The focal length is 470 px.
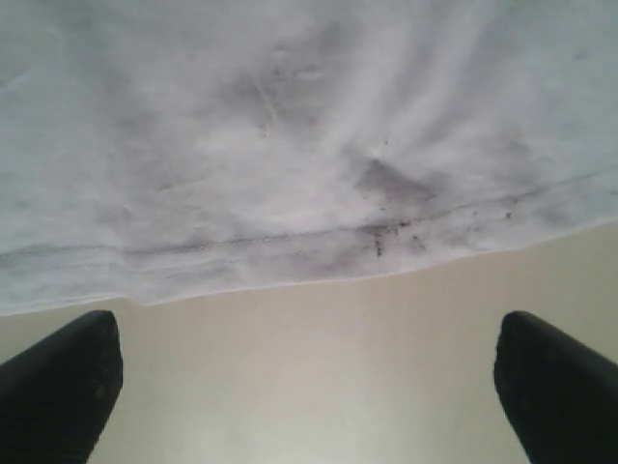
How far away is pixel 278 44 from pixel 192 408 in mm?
153

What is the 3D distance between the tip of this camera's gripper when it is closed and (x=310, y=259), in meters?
0.065

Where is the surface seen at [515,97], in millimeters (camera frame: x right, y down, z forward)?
(71, -40, 164)

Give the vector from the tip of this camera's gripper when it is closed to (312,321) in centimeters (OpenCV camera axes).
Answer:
(0.1, 1.0, 7.3)

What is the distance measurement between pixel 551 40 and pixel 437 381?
14.0 cm

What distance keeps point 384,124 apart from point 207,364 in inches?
4.76

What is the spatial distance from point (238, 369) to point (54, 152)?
11.0 centimetres

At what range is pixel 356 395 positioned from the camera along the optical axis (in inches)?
8.16

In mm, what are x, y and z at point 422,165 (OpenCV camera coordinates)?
(41, -17, 171)

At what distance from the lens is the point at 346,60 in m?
0.158

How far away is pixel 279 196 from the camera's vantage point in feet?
0.571

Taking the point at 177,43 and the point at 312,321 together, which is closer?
the point at 177,43

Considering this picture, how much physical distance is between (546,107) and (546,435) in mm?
111

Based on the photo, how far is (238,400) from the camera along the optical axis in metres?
0.206

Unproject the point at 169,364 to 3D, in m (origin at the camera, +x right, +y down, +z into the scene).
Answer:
(-0.057, 0.063, 0.198)

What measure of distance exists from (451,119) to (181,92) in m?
0.093

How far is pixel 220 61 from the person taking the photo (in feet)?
0.513

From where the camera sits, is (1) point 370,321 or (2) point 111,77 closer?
(2) point 111,77

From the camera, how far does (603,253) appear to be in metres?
0.187

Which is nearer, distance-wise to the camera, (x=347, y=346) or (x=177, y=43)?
(x=177, y=43)

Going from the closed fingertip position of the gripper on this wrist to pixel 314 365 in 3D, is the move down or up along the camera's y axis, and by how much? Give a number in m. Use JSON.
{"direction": "down", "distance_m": 0.031}

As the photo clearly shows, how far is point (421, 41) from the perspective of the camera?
15.7cm

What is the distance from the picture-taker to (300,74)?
0.159m

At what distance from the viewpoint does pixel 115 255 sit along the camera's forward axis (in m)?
0.180

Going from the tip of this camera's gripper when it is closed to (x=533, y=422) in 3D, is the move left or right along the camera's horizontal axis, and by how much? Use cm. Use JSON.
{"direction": "right", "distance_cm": 4.7}
